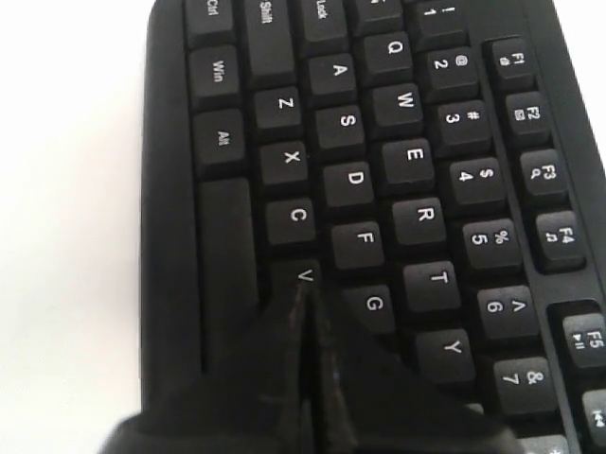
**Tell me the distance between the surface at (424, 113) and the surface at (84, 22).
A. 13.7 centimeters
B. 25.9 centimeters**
A

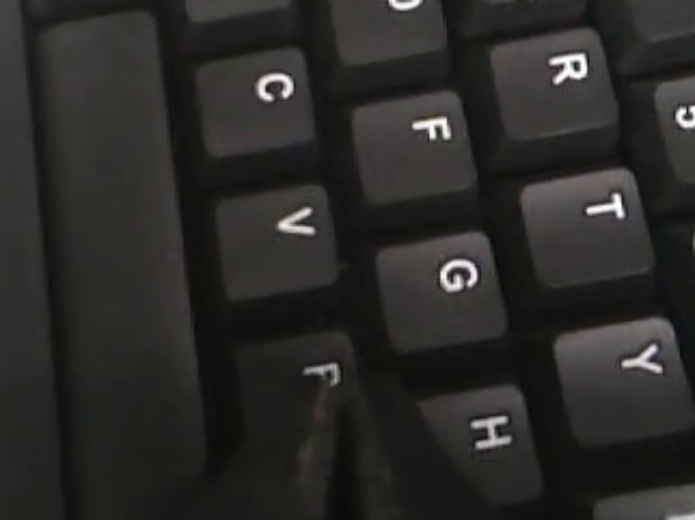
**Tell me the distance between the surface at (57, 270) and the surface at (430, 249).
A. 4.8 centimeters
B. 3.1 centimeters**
A

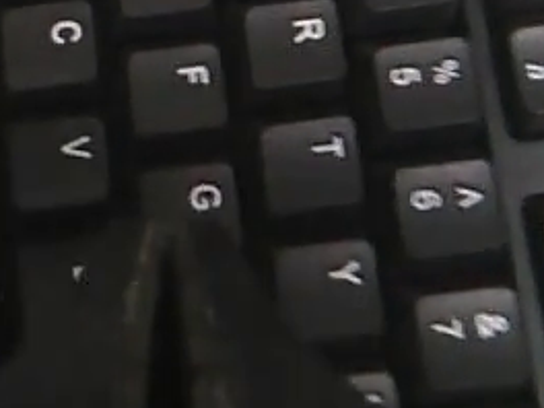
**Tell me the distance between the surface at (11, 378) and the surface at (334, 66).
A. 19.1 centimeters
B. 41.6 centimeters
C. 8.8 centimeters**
C

